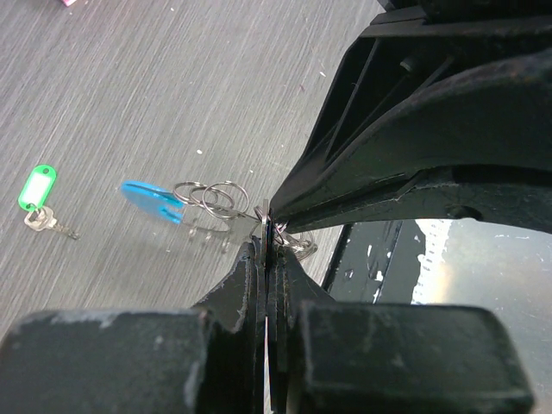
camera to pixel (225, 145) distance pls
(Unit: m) 0.386
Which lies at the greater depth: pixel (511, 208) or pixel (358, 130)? pixel (358, 130)
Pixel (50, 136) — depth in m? 0.345
